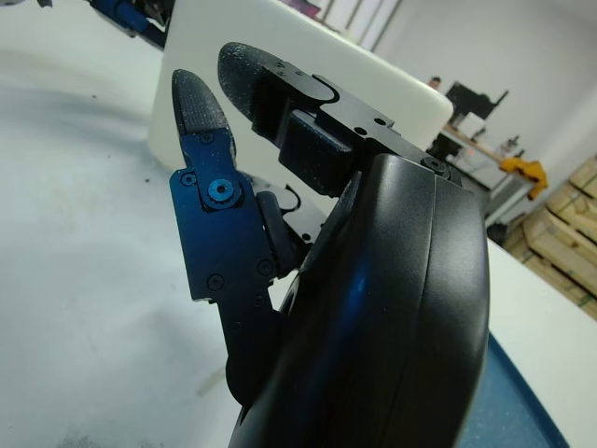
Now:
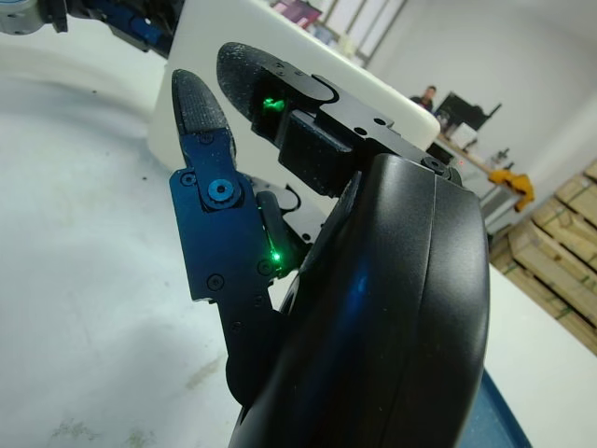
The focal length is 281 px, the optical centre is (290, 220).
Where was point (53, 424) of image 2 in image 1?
[57, 437]
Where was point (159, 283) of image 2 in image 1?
[165, 285]
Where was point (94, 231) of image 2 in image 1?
[96, 235]
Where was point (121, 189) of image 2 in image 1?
[123, 192]
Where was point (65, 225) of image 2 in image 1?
[66, 230]
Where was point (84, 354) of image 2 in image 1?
[87, 362]
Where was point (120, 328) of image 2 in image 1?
[125, 333]
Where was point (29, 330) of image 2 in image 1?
[30, 339]
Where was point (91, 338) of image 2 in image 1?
[95, 345]
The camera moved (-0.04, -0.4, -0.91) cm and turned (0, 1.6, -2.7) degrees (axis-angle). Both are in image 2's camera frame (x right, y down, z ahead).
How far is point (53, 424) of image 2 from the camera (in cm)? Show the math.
Same point in image 1: (57, 437)
Lens distortion: too large to triangulate
Depth: about 11.5 cm
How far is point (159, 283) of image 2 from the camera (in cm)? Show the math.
Same point in image 1: (165, 285)
Lens distortion: small
With the camera's turn undone = (165, 285) rotated by (0, -1.6, 2.7) degrees = (153, 280)
Disparity in x = 153 - 159 = -6 px, too small to triangulate
Depth: about 18.3 cm
